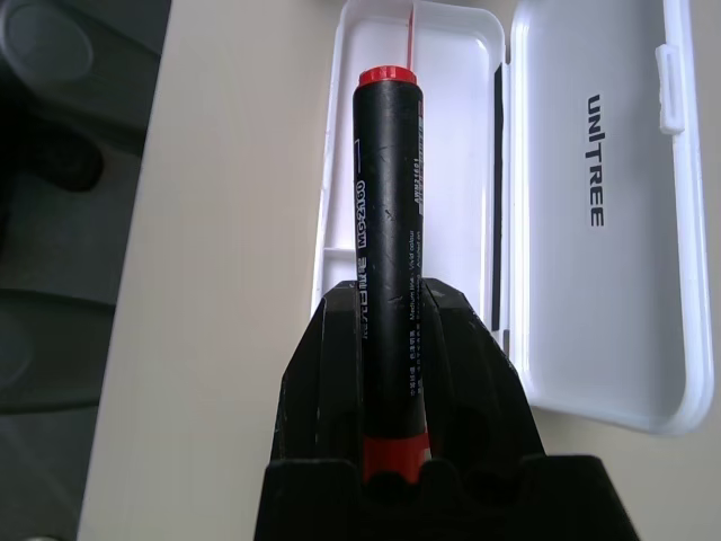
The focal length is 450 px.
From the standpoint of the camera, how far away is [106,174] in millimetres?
939

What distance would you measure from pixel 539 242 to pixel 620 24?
86 mm

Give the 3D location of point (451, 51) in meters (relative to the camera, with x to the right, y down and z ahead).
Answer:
(0.052, -0.116, 0.232)

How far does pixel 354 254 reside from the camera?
20.7 centimetres

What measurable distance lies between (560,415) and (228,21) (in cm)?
25.8

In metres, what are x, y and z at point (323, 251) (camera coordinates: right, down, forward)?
(-0.014, -0.009, 0.209)

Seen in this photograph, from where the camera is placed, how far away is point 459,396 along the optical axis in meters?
0.078

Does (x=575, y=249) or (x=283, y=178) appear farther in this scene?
(x=283, y=178)

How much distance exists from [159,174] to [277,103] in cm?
6.8

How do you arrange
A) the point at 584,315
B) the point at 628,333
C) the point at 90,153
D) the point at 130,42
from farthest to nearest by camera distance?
the point at 90,153, the point at 130,42, the point at 584,315, the point at 628,333

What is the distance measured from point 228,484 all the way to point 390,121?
0.169m

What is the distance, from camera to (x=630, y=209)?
14.4 cm

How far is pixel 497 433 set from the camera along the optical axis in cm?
7.2

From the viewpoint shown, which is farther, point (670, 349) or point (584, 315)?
point (584, 315)

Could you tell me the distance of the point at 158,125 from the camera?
8.51 inches

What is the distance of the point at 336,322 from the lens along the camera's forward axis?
0.097 m

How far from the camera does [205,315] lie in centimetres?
20.4

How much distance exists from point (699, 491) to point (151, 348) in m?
0.262

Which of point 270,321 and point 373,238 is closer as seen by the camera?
point 373,238

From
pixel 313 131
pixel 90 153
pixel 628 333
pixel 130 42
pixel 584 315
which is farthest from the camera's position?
pixel 90 153

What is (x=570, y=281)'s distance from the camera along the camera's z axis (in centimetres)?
16.9

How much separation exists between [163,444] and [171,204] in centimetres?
10.9

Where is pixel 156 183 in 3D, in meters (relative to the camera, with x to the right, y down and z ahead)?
(-0.095, -0.042, 0.212)
